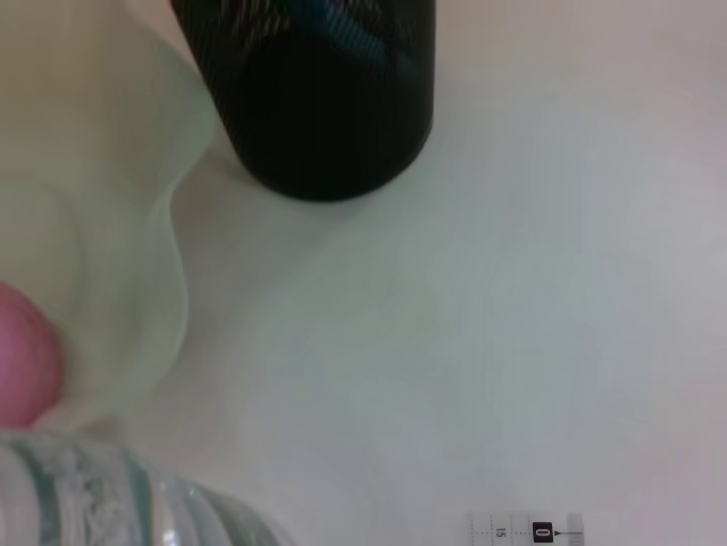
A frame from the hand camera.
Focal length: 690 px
**Looking from the camera, how much further away is pixel x=486, y=87 than pixel x=666, y=490 in mm? No need to be exact.**
62

**What is the depth value of pixel x=290, y=356 in mm? No need to be exact.**
231

**Estimate the real-world distance between pixel x=136, y=322 and pixel x=651, y=63. Report lengths in mm. No need to be exact.**
211

**Tell me the distance between the camera and pixel x=30, y=307. Report lengths in mm. No need to be exact.**
227

**what is distance of pixel x=136, y=322 to the camera
Report lengths in mm. No need to be exact.**
238

**Please tell me the depth of pixel x=651, y=63 as seen from the camera. Report lengths in mm. No need to be exact.**
263

**Say the depth of pixel x=440, y=388. Report lengths in mm. No need to be exact.**
222

